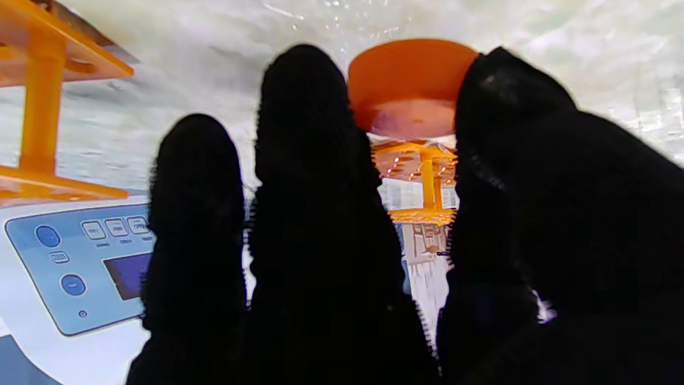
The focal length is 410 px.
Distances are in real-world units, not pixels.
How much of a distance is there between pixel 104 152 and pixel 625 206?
0.332 metres

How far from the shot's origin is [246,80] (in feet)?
0.599

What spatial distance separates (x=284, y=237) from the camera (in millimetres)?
83

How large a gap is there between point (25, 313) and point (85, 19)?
0.518m

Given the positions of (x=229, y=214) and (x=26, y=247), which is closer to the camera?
(x=229, y=214)

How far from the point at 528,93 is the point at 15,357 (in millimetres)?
622

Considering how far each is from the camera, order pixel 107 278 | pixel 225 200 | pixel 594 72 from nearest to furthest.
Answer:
pixel 225 200
pixel 594 72
pixel 107 278

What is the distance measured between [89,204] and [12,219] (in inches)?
3.74

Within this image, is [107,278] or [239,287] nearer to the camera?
[239,287]

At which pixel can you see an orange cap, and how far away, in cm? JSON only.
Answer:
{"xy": [408, 86], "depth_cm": 9.7}

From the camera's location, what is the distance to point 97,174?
1.289 ft

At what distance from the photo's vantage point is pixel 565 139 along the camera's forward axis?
62 mm

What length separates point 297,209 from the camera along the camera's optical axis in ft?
0.273

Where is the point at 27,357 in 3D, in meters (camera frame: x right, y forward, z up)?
(-0.365, 0.504, -0.191)

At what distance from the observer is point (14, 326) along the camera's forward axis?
1.643ft

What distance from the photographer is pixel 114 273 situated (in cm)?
60.2

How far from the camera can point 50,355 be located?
523mm

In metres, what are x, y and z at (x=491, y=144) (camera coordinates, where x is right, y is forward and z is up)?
(0.030, 0.080, 0.010)
